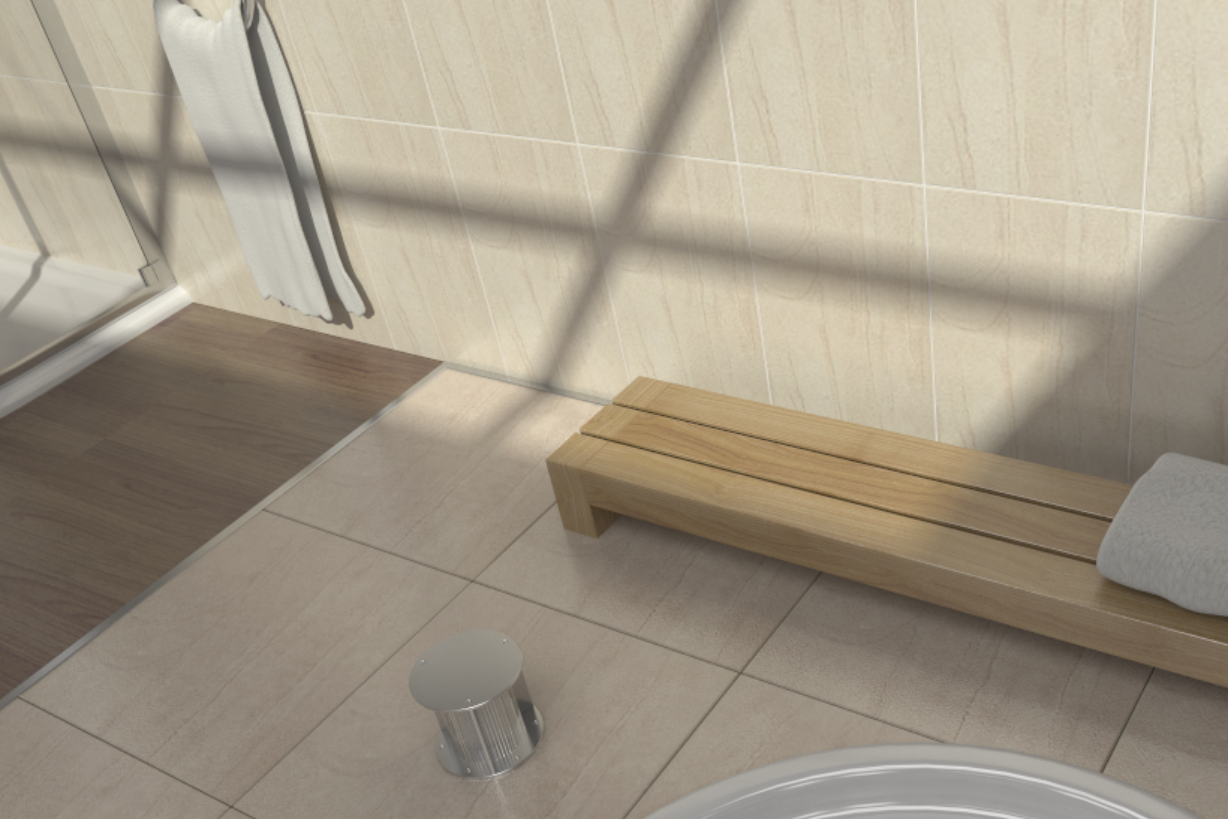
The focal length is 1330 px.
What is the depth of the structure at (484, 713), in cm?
177.1
